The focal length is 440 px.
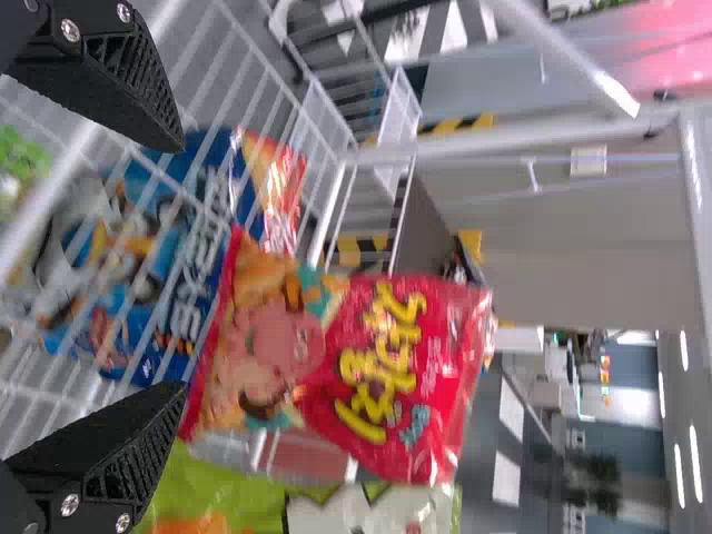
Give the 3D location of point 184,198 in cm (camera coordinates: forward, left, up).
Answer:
(42.7, 17.3, 6.5)

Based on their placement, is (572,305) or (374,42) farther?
(374,42)

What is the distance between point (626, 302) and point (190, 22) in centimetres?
192.4

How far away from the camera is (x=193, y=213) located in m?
0.423

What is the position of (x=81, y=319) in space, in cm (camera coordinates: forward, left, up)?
(39.6, 25.4, -5.1)

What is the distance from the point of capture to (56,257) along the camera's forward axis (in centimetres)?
41.5

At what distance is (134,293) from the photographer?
15.61 inches

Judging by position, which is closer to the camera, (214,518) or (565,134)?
(214,518)

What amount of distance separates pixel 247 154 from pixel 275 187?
43mm

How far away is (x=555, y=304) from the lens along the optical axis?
1.867 metres

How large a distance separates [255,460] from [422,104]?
2131mm

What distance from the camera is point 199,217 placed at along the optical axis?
42.2 cm

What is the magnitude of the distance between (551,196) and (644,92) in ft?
1.958

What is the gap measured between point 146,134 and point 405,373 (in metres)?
0.225

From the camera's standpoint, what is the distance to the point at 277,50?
1895 millimetres

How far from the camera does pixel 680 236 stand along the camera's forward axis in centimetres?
133.1

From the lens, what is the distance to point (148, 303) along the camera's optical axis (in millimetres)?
394

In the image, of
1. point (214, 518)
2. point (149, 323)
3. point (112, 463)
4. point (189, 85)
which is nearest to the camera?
point (112, 463)

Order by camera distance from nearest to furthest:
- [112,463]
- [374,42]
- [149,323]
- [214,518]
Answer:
[112,463] → [214,518] → [149,323] → [374,42]

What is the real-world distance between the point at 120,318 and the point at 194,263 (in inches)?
3.13

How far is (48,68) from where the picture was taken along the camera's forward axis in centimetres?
11.1

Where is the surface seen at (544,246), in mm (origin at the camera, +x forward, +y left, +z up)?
(1548, -649, 64)
